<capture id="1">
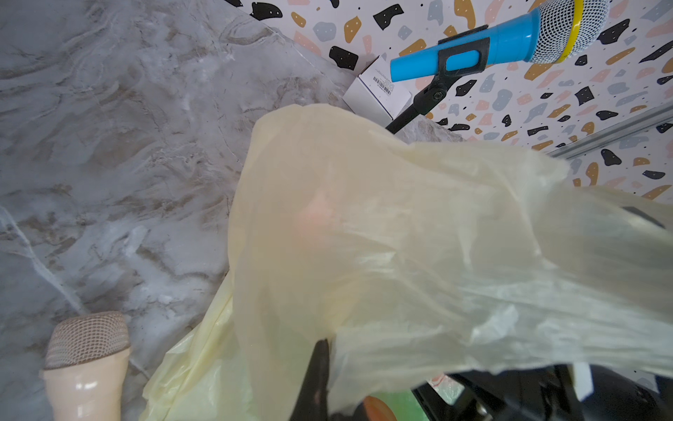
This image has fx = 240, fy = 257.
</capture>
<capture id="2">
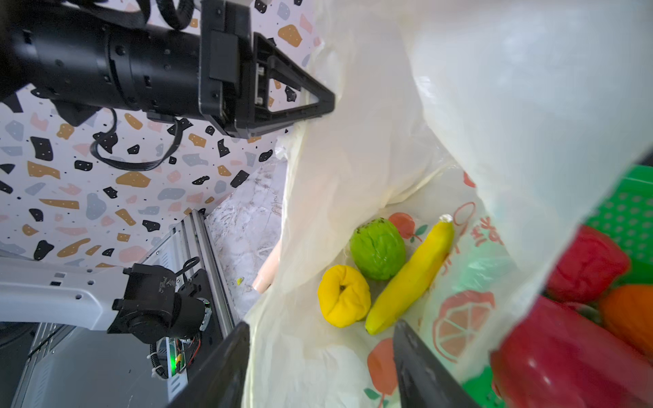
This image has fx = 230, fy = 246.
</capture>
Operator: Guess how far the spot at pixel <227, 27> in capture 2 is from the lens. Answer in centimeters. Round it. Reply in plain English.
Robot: Around 14 centimeters.
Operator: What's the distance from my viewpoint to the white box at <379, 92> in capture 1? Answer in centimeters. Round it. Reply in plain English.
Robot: The white box at <379, 92> in capture 1 sits about 40 centimeters away.
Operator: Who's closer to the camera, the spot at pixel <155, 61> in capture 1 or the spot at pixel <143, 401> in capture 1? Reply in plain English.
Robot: Looks like the spot at pixel <143, 401> in capture 1.
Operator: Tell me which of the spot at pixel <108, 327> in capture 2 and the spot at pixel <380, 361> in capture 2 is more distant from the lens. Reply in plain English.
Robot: The spot at pixel <108, 327> in capture 2 lies farther out.
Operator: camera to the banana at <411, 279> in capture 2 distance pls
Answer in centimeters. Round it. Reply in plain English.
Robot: 27 centimeters.
